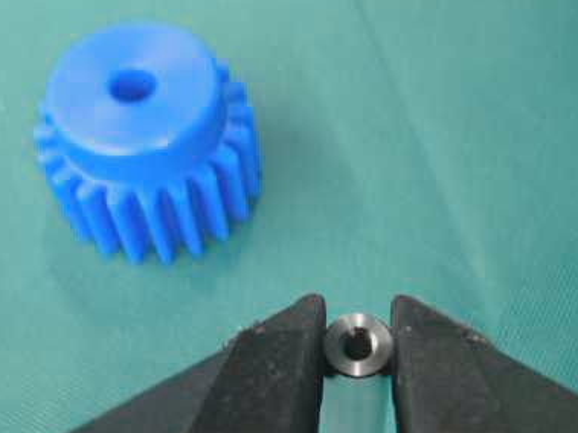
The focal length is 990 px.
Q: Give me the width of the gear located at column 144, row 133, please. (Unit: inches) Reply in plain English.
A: The gear located at column 144, row 133 measures 2.5 in across.
